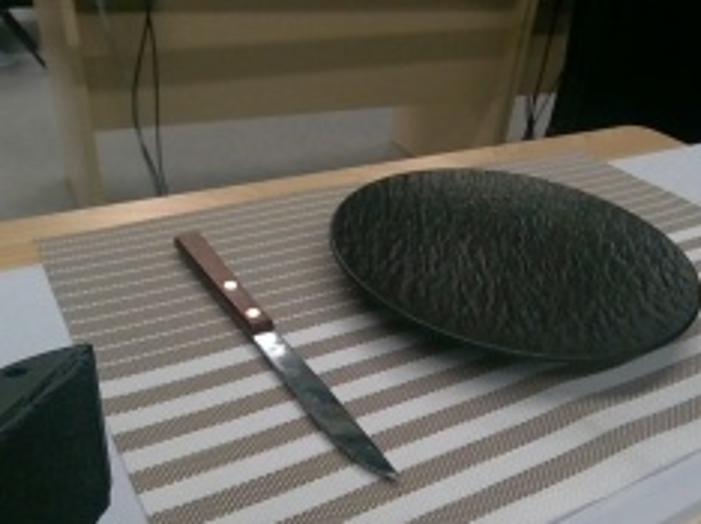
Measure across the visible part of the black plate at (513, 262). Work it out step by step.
Real span ≈ 20.2 cm
Opposite edges: (333, 219), (696, 309)
Span in the image = √((696 - 333)² + (309 - 219)²) = 374 px
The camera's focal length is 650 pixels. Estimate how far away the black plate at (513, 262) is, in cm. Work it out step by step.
Depth = focal length × real span / span in the image = 650 × 20.2 / 374 = 35.1 cm
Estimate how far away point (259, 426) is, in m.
0.27
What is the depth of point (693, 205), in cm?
49.9
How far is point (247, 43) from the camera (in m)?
1.49
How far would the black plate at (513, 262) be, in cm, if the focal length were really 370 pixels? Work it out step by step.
Depth = focal length × real span / span in the image = 370 × 20.2 / 374 = 20.0 cm
